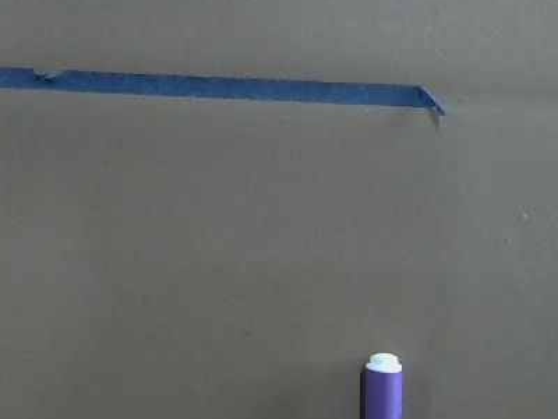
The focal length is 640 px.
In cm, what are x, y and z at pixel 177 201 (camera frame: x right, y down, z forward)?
(-4.7, -0.4, 29.9)

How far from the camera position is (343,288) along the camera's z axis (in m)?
0.296

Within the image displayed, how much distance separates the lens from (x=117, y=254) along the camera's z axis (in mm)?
298

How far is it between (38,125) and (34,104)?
0.010m

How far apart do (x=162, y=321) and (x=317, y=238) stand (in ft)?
0.266

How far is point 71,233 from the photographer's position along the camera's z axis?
299 millimetres

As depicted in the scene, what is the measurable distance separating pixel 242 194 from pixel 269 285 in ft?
0.143

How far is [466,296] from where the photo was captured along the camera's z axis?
295mm

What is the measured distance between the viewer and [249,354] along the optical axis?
296 mm

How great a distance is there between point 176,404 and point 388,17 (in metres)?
0.203

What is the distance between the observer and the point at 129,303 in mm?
297

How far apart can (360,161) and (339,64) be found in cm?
4.6

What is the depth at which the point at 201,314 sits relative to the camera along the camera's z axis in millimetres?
297

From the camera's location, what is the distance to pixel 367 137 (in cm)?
29.8

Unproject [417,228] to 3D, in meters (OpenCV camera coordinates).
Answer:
(0.063, 0.009, 0.296)

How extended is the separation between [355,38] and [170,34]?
86 mm

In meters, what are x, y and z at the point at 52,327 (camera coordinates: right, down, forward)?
(-0.105, 0.055, 0.297)

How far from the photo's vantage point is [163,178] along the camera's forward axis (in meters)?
0.299
